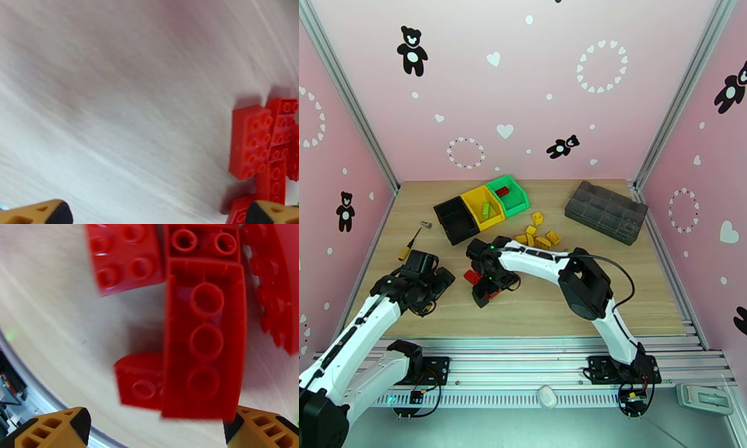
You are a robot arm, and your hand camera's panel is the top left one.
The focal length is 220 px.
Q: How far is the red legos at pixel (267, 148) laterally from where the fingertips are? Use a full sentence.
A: Seen from the wrist camera, the red legos at pixel (267, 148) is offset from the fingertips by 4.1 inches to the right.
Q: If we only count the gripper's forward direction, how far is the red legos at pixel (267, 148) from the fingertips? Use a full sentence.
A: The remaining forward travel before the fingers are even with the red legos at pixel (267, 148) is 3.6 inches.
